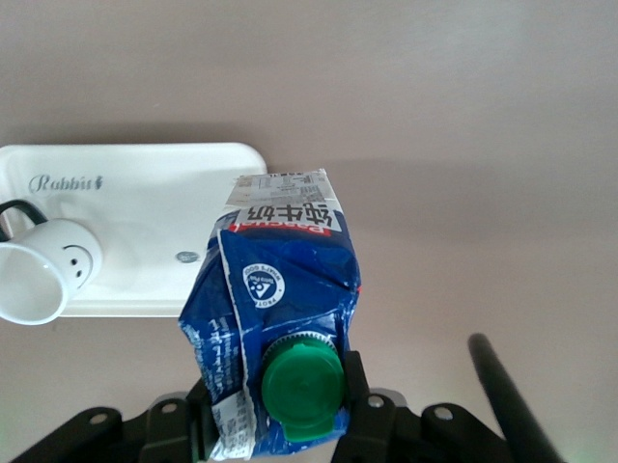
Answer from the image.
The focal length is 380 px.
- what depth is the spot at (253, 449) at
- Approximately 13.1 centimetres
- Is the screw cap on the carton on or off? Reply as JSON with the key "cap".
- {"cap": "on"}
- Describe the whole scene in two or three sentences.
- A black gripper is at the bottom of the view, around a blue and white carton with a green cap. To the left, a white mug with a dark handle and a smiley face sits by a white tray with lettering on it. The surface beneath them is a plain greyish beige.
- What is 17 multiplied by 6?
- 102
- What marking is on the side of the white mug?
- A simple smiley face
